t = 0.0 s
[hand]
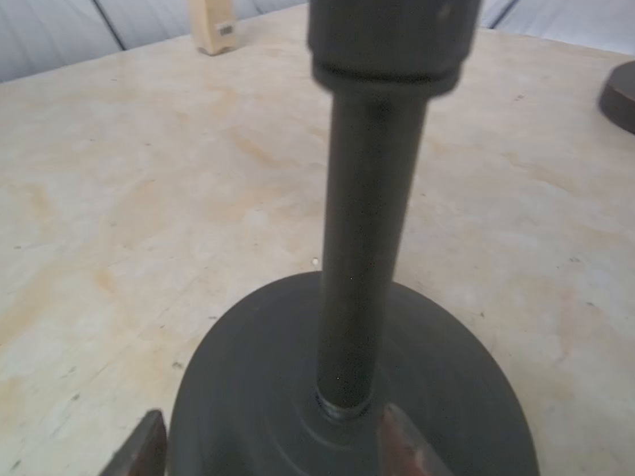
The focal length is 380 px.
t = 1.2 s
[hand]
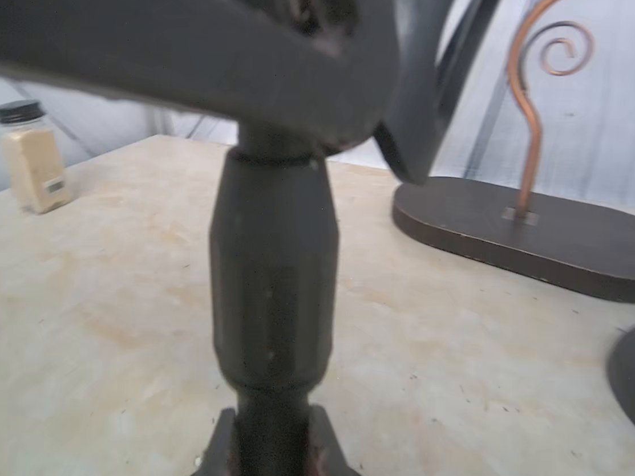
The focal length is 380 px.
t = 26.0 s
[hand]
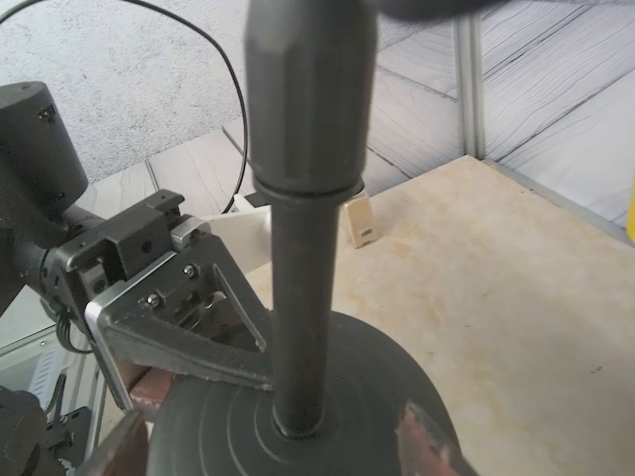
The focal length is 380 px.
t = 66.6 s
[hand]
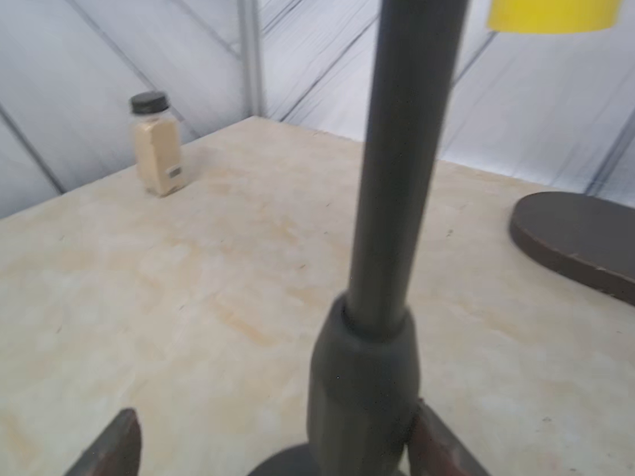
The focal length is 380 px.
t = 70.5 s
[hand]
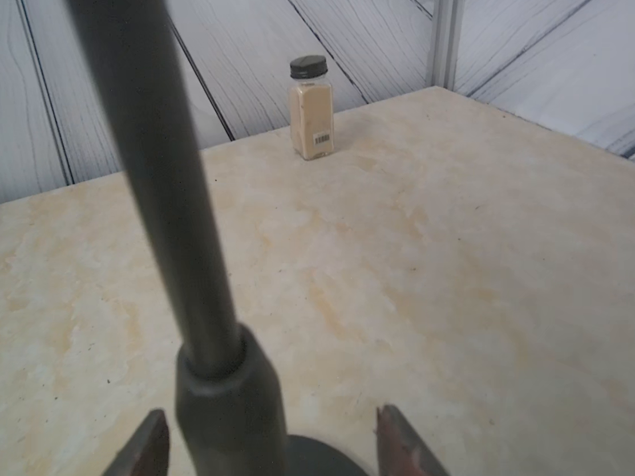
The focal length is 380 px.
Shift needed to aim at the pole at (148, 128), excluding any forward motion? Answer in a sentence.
Move the gripper 1.6 cm left and 7.3 cm up.
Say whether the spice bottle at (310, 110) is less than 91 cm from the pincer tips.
yep
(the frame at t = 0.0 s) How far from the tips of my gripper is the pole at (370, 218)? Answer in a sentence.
The fingertips are 5.5 cm from the pole at (370, 218).
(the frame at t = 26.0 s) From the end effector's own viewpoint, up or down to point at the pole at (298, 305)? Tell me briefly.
Up.
